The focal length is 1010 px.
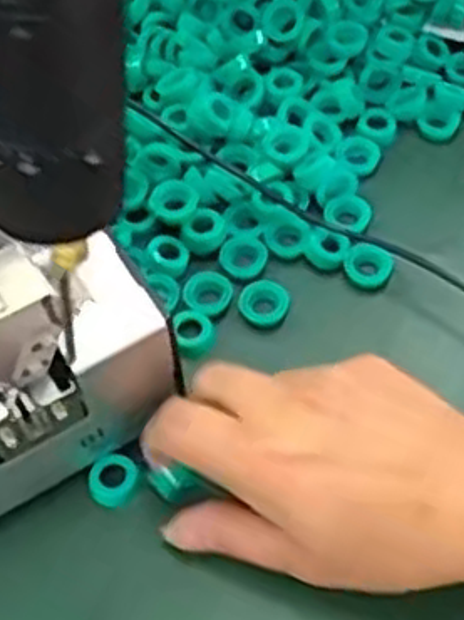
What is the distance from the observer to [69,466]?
1.383 ft

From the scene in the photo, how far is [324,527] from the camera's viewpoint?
0.35 m

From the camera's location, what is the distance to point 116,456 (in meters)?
0.42

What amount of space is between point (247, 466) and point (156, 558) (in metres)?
0.07

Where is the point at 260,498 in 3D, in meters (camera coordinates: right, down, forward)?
(0.010, 0.067, 0.362)

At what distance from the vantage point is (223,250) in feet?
1.58

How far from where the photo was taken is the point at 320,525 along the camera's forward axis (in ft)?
1.15

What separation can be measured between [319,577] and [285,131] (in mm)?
232

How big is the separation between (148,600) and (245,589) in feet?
0.13

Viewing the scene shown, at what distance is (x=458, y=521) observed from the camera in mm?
346

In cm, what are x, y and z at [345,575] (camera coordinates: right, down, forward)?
(4.1, 9.6, 36.2)

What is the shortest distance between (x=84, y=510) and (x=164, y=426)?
0.06m

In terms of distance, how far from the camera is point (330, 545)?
35.5cm

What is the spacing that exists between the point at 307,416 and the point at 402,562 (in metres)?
0.06

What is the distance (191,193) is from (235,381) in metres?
0.13

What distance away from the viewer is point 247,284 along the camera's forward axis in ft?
1.57

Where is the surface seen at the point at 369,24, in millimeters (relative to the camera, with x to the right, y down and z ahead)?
(74, -153, 540)

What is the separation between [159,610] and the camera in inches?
15.69
